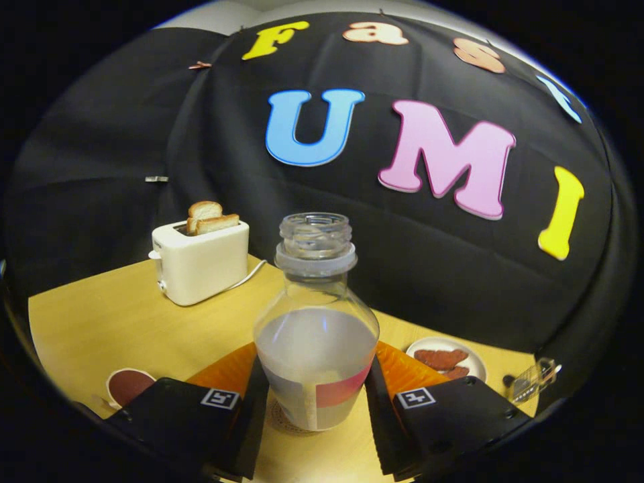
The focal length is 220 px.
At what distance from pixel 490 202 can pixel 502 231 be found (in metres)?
0.094

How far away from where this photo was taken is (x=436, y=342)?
0.368m

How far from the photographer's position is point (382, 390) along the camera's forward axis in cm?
7.5

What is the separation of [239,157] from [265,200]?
21.1 centimetres

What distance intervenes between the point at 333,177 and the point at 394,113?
0.277 meters

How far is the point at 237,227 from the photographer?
460 mm

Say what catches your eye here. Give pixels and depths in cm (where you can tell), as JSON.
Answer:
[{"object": "cup", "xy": [127, 385]}, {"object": "cream toaster", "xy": [201, 264], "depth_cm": 38.6}, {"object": "clear open-necked bottle", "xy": [316, 323]}, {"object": "round patterned coaster", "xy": [284, 419]}, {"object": "wooden table", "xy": [106, 323]}]

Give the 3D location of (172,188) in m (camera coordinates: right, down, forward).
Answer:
(-0.707, -0.297, 0.845)

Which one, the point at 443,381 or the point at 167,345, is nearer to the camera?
the point at 443,381

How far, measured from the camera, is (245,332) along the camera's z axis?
0.355 metres

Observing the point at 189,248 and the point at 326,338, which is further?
the point at 189,248

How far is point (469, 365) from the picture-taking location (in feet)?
0.964

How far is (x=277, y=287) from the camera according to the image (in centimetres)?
52.9

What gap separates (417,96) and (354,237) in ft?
1.678

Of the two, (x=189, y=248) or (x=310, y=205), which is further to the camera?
(x=310, y=205)

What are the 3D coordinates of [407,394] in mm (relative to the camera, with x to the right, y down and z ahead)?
(35, 71, 63)

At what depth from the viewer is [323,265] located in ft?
0.272

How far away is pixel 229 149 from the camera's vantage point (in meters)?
0.693
